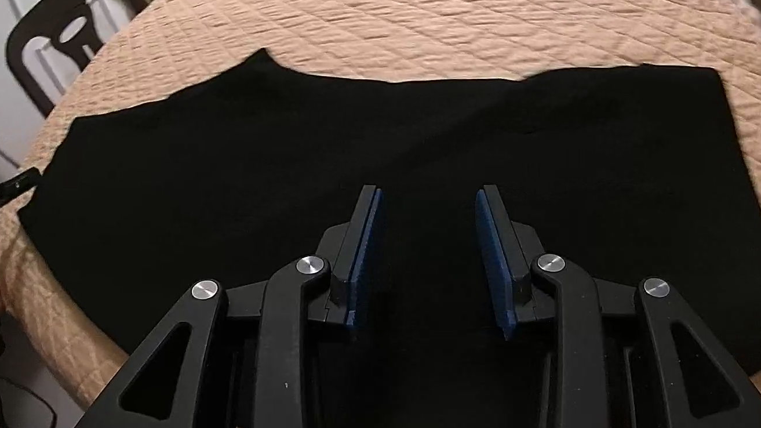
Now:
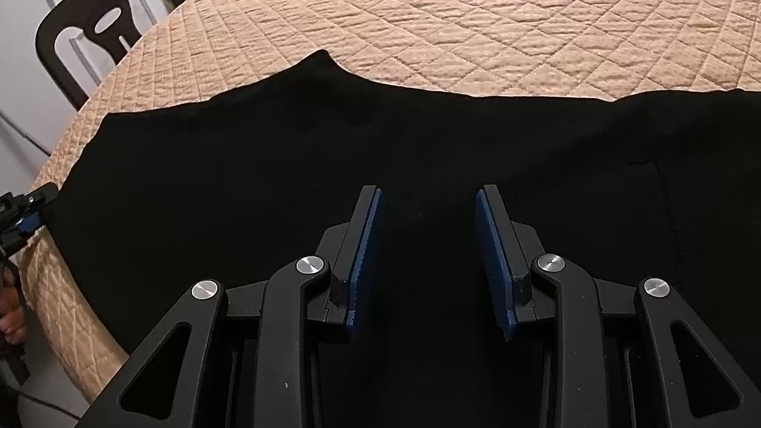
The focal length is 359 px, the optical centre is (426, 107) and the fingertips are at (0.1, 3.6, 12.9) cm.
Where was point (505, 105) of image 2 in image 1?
[422, 91]
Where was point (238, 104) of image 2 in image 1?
[191, 100]
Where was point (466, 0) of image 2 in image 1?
out of view
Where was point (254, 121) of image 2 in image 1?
[204, 115]
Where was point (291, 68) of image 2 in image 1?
[238, 66]
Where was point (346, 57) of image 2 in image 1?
[286, 54]
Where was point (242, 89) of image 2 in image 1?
[195, 87]
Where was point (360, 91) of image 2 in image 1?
[293, 83]
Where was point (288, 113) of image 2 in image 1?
[233, 106]
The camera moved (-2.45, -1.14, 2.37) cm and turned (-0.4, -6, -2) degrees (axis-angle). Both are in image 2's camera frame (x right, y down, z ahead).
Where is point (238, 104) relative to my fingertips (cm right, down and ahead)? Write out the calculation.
Match in image 1: (191, 100)
Lens distortion: too large to triangulate
Estimated depth ≈ 24.0 cm
Right of the camera ≈ -14.0 cm
Down from the camera ≈ -0.3 cm
Offset = (right, down, depth) − fingertips = (-14.0, -0.3, 24.0) − (0.1, 3.6, 12.9) = (-14.1, -3.9, 11.1) cm
Between the fingers? no
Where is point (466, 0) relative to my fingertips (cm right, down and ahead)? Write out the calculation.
Match in image 1: out of view, so can't triangulate
Estimated depth ≈ 30.6 cm
Right of the camera ≈ 3.5 cm
Down from the camera ≈ -9.5 cm
Offset = (right, down, depth) − fingertips = (3.5, -9.5, 30.6) − (0.1, 3.6, 12.9) = (3.4, -13.1, 17.7) cm
Between the fingers? no
